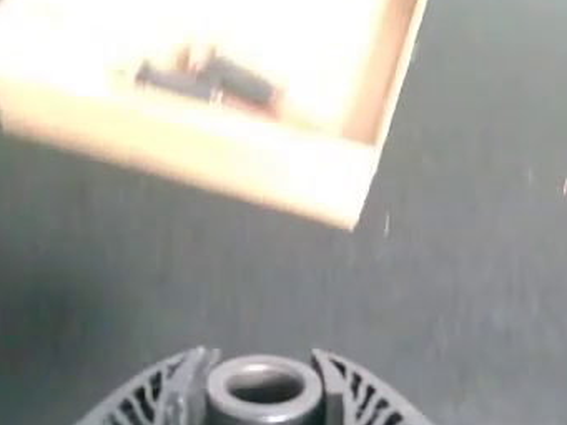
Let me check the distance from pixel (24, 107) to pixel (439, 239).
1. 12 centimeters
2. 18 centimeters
2. 18 centimeters
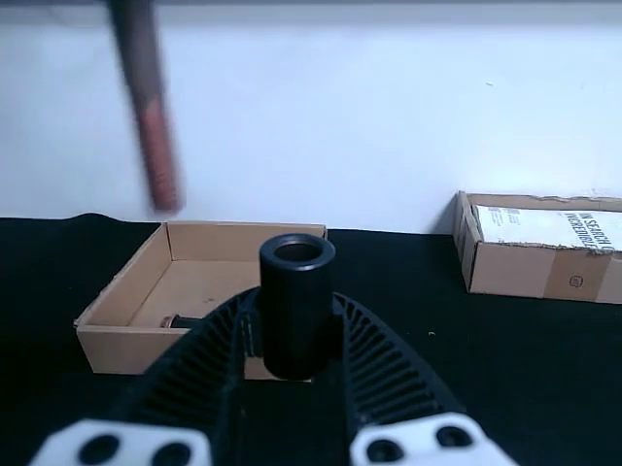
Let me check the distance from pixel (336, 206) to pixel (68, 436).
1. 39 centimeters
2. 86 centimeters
1. 39 centimeters
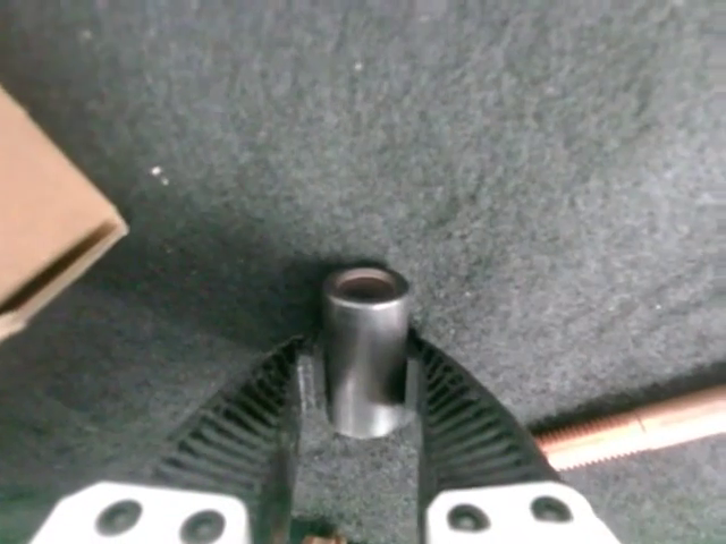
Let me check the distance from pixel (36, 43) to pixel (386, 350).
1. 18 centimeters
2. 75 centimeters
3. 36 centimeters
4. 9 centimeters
4. 9 centimeters
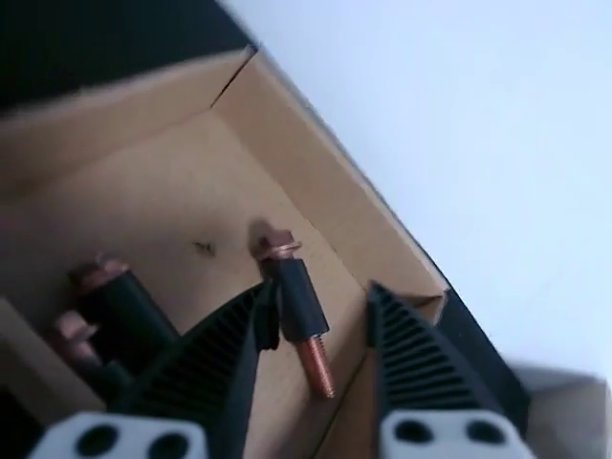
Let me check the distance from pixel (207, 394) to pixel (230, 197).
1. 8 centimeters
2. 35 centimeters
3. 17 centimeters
3. 17 centimeters
